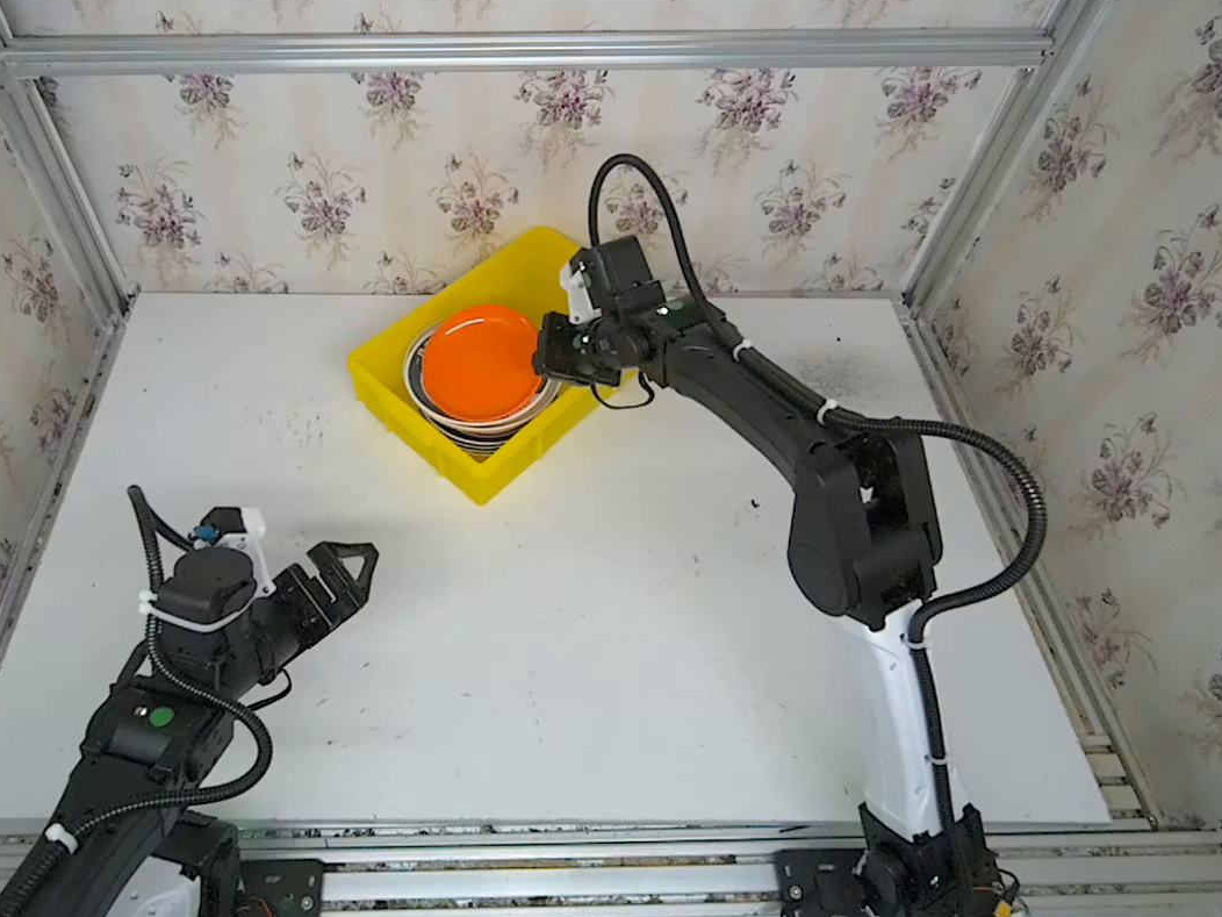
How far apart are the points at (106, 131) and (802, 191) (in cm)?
94.5
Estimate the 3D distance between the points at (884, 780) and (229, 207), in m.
1.02
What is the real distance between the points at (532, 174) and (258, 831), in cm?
83.7
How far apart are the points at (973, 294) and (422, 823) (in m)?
1.00
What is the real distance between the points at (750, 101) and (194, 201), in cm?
75.8
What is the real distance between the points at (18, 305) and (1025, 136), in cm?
126.6
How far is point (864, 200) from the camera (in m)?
1.19
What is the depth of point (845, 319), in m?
1.24
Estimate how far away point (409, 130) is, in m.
1.12
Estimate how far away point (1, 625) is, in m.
0.96
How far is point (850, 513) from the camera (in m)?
0.58
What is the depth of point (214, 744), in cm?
59.1
